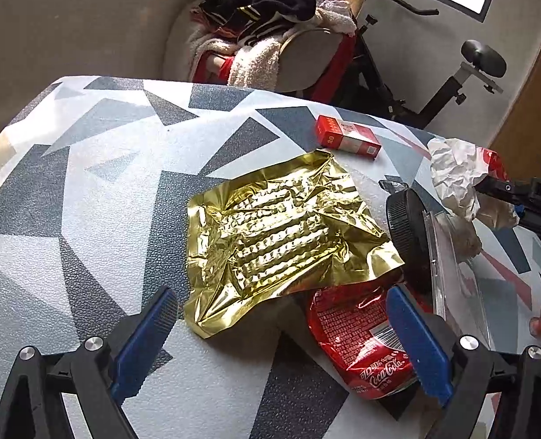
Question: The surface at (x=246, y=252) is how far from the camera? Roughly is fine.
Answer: Around 0.16 m.

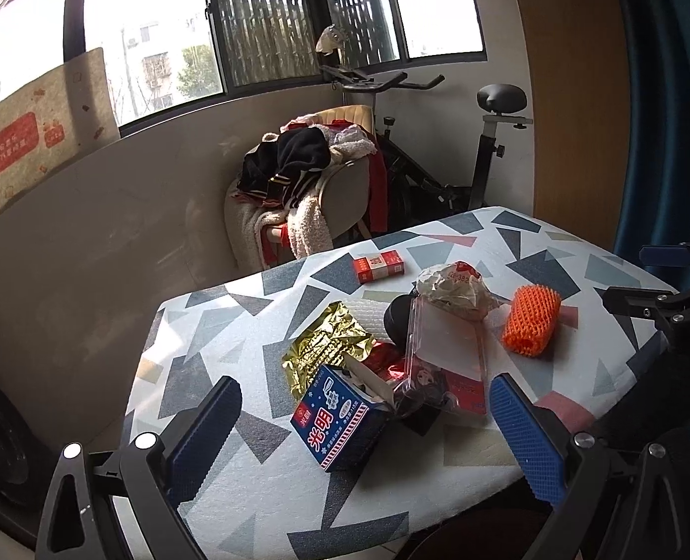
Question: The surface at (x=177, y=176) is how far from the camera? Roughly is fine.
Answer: Around 1.07 m.

